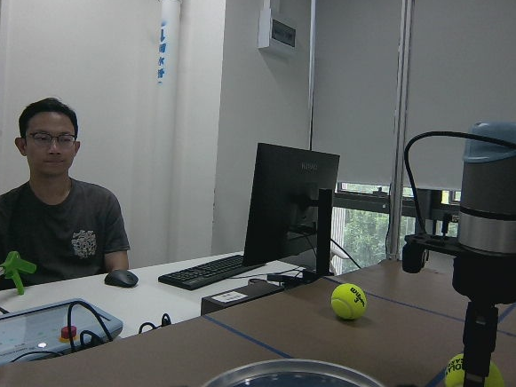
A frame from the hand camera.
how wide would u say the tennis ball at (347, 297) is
0.068 m
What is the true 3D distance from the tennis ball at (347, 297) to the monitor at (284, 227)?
0.396 m
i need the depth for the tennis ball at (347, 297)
0.798 m
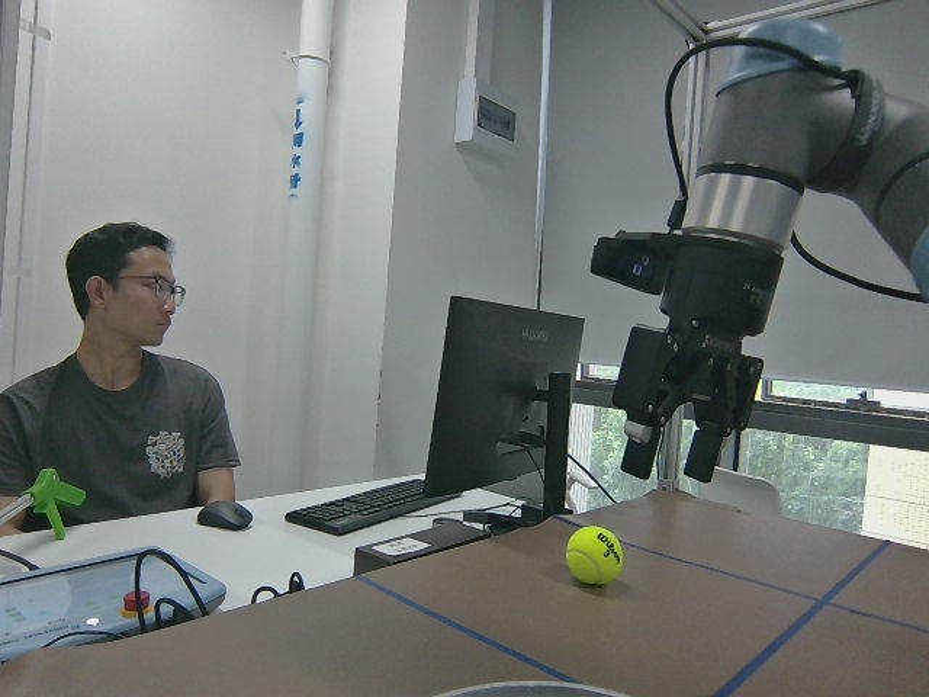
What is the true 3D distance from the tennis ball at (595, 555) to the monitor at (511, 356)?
0.460 m
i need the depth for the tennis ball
0.801 m
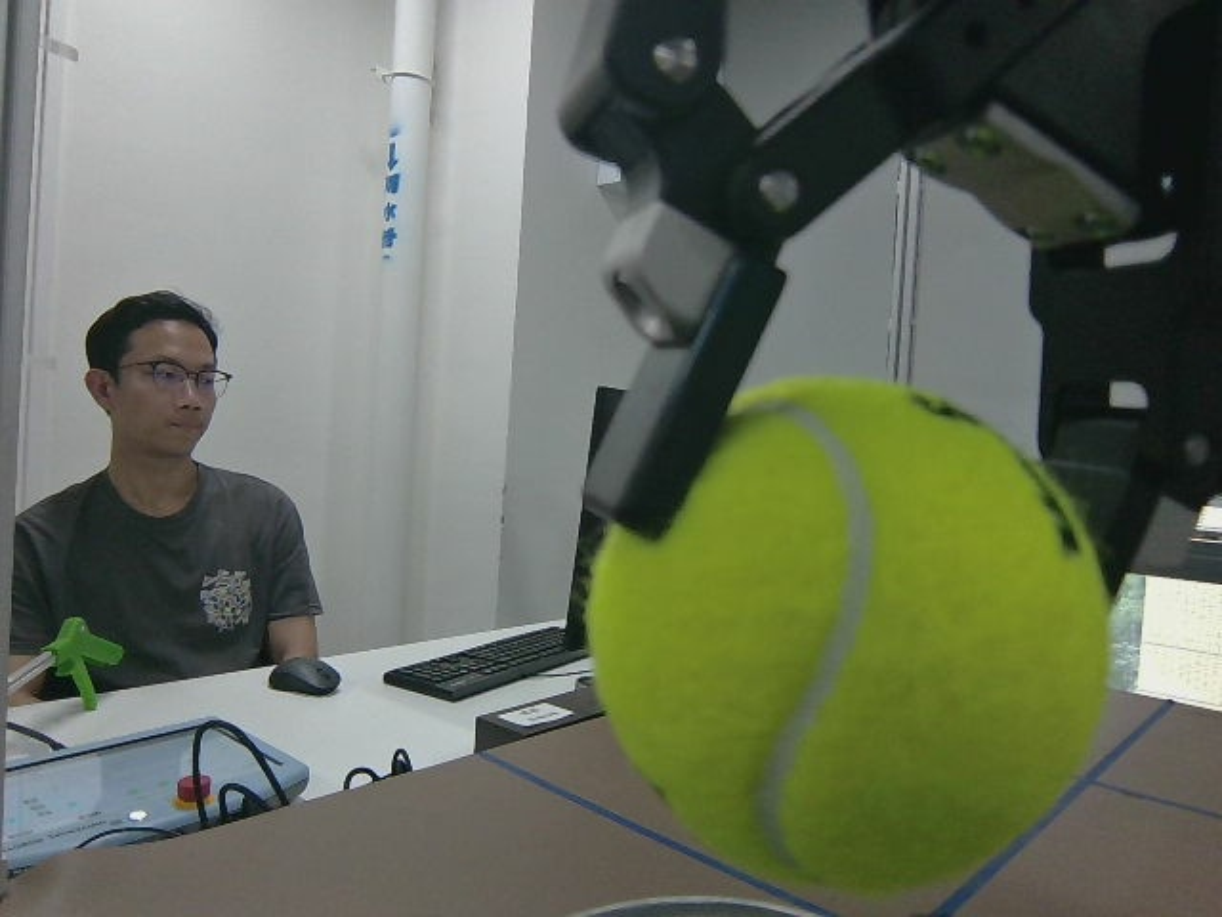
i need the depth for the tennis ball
0.101 m
